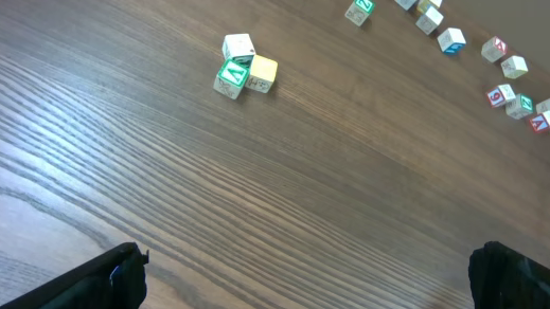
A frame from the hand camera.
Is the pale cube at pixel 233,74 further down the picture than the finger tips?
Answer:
no
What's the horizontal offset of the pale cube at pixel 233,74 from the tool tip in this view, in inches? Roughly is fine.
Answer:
4 left
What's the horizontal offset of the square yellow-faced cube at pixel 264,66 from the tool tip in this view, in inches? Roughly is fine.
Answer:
2 left
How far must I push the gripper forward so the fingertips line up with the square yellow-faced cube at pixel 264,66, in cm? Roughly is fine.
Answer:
34
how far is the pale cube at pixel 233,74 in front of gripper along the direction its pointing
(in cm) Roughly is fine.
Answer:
31
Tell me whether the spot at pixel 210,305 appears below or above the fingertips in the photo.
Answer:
below
